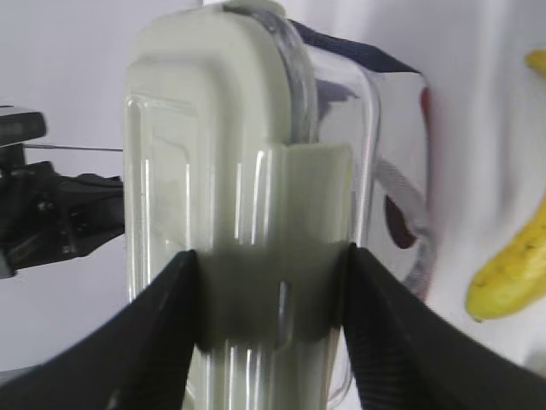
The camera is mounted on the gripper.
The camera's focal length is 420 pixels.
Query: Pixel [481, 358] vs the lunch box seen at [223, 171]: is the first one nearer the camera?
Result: Yes
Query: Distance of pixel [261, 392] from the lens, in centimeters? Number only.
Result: 9.9
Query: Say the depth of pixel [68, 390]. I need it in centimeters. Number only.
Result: 6.0
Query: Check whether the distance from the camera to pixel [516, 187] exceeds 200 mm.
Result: Yes
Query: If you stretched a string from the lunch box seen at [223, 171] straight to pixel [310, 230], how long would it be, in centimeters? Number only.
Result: 2.4
